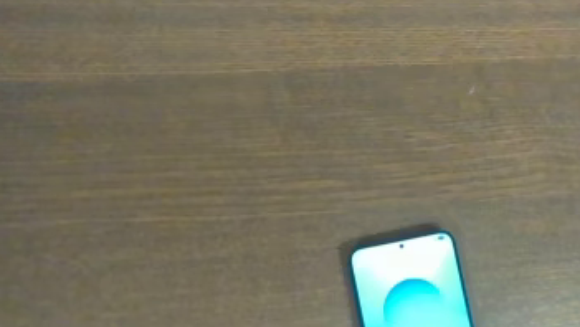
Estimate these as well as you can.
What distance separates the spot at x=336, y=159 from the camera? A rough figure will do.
approximately 38 centimetres
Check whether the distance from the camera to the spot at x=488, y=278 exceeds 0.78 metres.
nope
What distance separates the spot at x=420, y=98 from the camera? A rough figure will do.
approximately 39 centimetres
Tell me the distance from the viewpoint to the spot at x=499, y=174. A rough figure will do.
approximately 38 centimetres
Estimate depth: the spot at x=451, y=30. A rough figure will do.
approximately 40 centimetres
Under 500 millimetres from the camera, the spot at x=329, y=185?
yep
